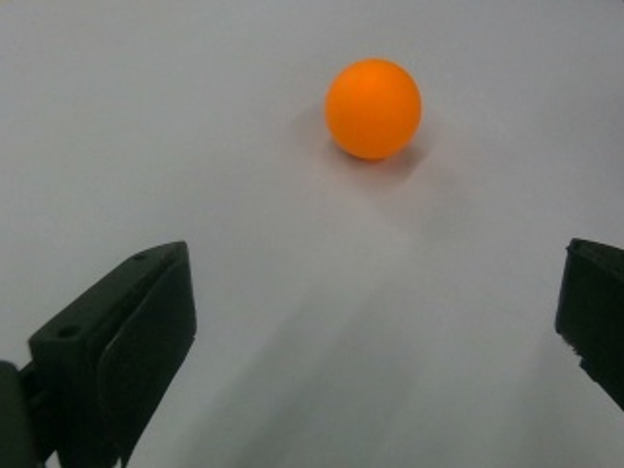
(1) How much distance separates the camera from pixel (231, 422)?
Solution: 0.123 metres.
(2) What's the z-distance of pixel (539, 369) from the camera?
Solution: 0.133 metres.
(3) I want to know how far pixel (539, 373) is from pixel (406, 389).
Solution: 0.044 metres.
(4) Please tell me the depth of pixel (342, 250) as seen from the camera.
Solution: 0.159 metres.
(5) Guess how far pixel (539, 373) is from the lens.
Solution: 0.132 metres.
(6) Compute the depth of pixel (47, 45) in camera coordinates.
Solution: 0.231 metres.
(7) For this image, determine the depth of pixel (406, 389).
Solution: 0.129 metres.
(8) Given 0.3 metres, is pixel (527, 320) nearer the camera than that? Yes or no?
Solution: Yes.
